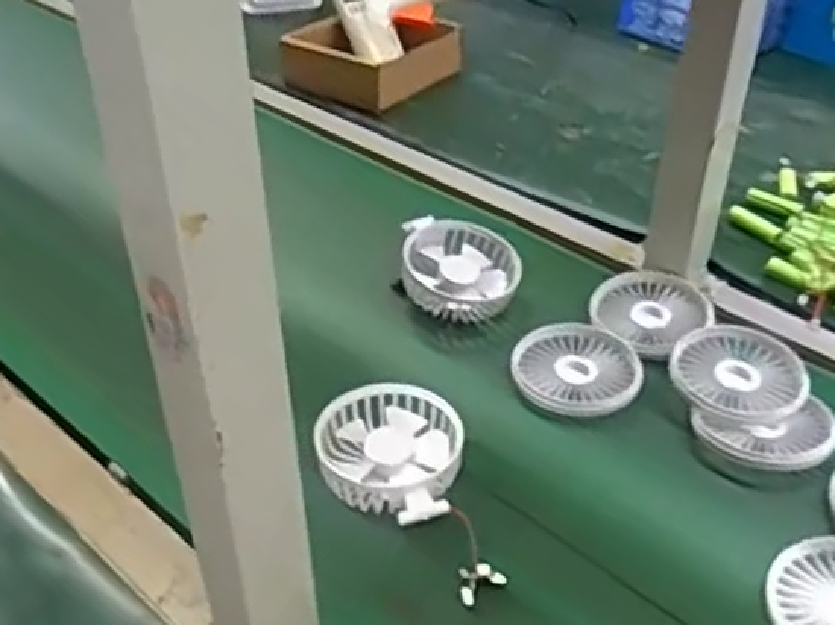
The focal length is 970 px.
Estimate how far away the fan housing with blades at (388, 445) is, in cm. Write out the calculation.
Edges: (312, 442), (465, 442)
Actual span ~ 9.6 cm
Span in the image = 465 - 312 = 153 px
Distance from the camera = focal length * actual span / span in the image = 970 * 9.6 / 153 = 60.9 cm
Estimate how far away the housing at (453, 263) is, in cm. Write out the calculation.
Edges: (400, 270), (522, 269)
Actual span ~ 9.6 cm
Span in the image = sqrt((522 - 400)**2 + (270 - 269)**2) = 122 px
Distance from the camera = focal length * actual span / span in the image = 970 * 9.6 / 122 = 76.3 cm
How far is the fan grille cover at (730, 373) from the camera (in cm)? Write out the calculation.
Edges: (671, 351), (808, 397)
Actual span ~ 9.9 cm
Span in the image = sqrt((808 - 671)**2 + (397 - 351)**2) = 145 px
Distance from the camera = focal length * actual span / span in the image = 970 * 9.9 / 145 = 66.2 cm
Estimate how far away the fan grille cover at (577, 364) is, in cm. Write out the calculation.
Edges: (509, 370), (643, 370)
Actual span ~ 9.5 cm
Span in the image = 643 - 509 = 134 px
Distance from the camera = focal length * actual span / span in the image = 970 * 9.5 / 134 = 68.8 cm
